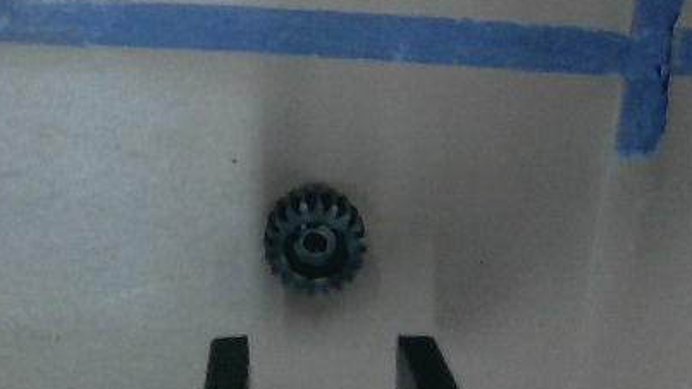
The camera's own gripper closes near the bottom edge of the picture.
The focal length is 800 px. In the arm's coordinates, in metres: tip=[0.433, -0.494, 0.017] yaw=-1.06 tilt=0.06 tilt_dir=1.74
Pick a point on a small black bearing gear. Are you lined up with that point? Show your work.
Small black bearing gear: at (312, 236)
Spot straight below the gripper: (321, 338)
Offset right in the picture: about -0.001 m
Offset up in the picture: about 0.026 m
Picture right, in the arm's axes = (cos(yaw), sin(yaw)) = (cos(-1.06), sin(-1.06)) = (0.489, -0.872)
Picture up, in the arm's axes = (-sin(yaw), cos(yaw)) = (0.872, 0.489)
Move = offset right * picture right + offset up * picture up = -0.001 * (0.489, -0.872) + 0.026 * (0.872, 0.489) = (0.022, 0.014) m
Goal = tip + move = (0.433, -0.494) + (0.022, 0.014) = (0.455, -0.480) m
Length of the move = sqrt(0.022^2 + 0.014^2) = 0.026 m
Lined up (within 0.02 m)? 0.026 >= 0.02, so no
